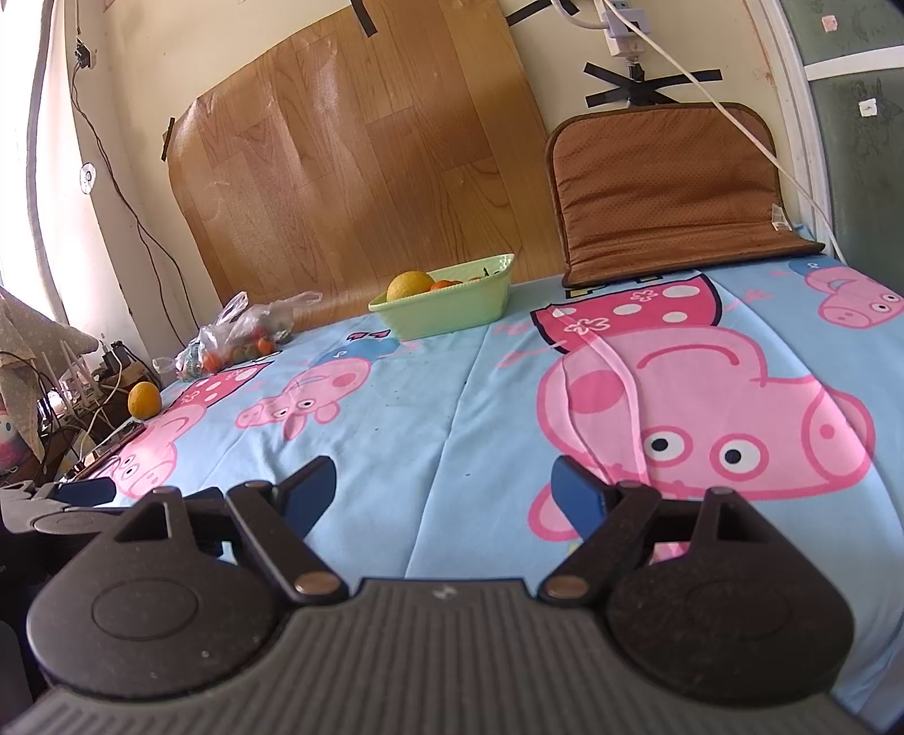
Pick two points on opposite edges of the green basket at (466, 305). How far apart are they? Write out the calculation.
Real size ≈ 12.4 cm
Opposite edges: (380, 316), (510, 284)
Size in pixels = √((510 - 380)² + (316 - 284)²) = 134 px
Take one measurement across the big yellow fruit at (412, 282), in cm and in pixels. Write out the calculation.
Real size ≈ 4.5 cm
Opposite edges: (388, 289), (431, 278)
Size in pixels = √((431 - 388)² + (289 - 278)²) = 44 px
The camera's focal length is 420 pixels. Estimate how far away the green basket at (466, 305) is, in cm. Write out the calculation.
Depth = focal length · real size / size in pixels = 420 · 12.4 / 134 = 38.9 cm
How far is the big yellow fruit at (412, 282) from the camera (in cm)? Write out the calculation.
Depth = focal length · real size / size in pixels = 420 · 4.5 / 44 = 43.0 cm
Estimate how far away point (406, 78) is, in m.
0.445
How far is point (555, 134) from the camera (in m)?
0.438
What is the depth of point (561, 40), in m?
0.388
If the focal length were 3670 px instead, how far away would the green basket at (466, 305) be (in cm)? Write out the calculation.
Depth = focal length · real size / size in pixels = 3670 · 12.4 / 134 = 339.6 cm
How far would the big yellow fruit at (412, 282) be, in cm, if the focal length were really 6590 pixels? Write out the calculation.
Depth = focal length · real size / size in pixels = 6590 · 4.5 / 44 = 674.0 cm
